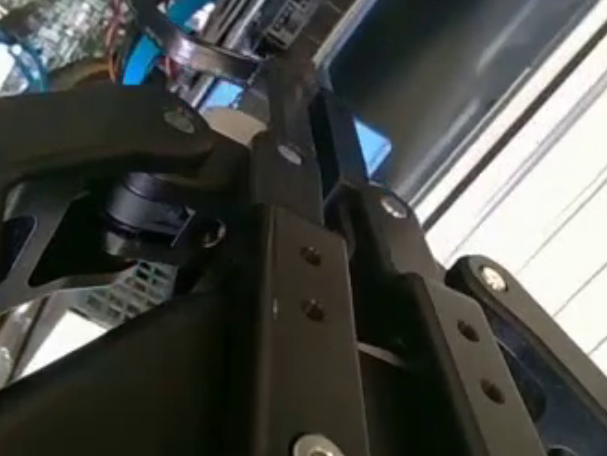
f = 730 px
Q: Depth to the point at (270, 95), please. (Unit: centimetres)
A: 14.1cm
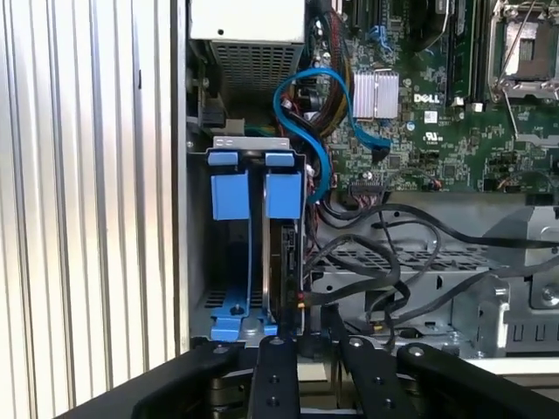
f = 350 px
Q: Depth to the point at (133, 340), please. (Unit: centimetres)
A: 34.9cm
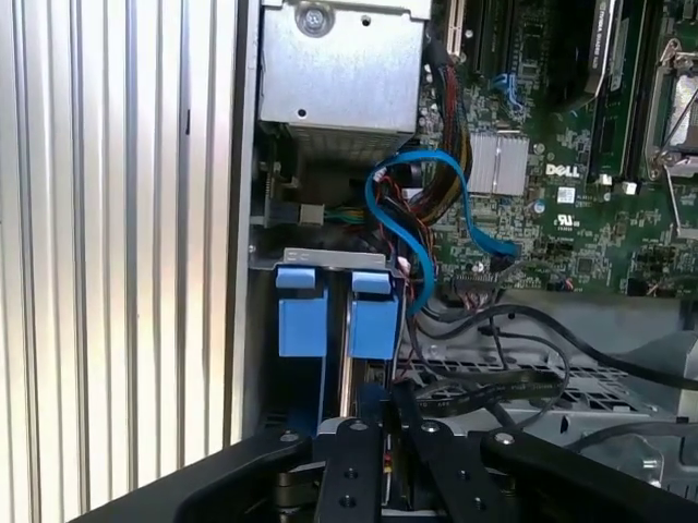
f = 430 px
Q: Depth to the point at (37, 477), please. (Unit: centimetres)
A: 33.7cm
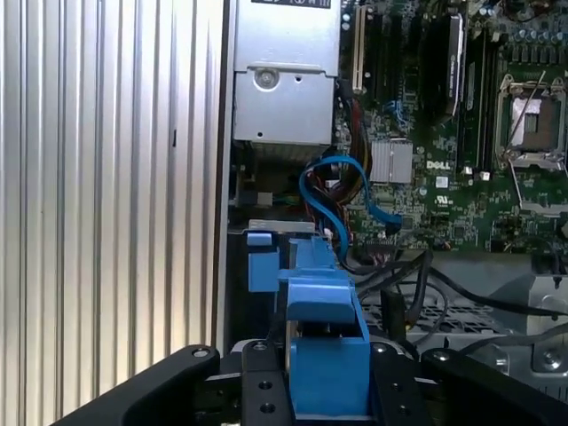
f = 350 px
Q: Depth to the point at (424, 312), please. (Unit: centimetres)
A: 35.8cm
